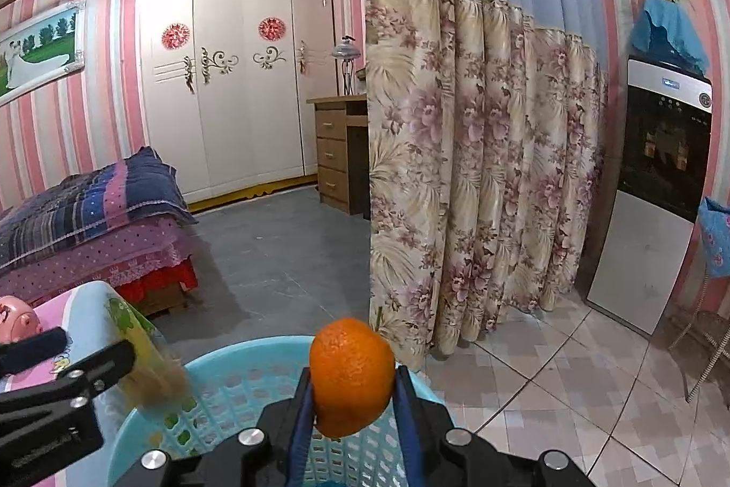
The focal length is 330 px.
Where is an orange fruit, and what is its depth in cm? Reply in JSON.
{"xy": [352, 364], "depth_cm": 10.9}
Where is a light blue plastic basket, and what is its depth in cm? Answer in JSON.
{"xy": [240, 378], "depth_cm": 27.8}
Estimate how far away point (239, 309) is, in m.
1.204
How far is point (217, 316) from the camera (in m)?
1.165
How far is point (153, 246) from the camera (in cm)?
95.5
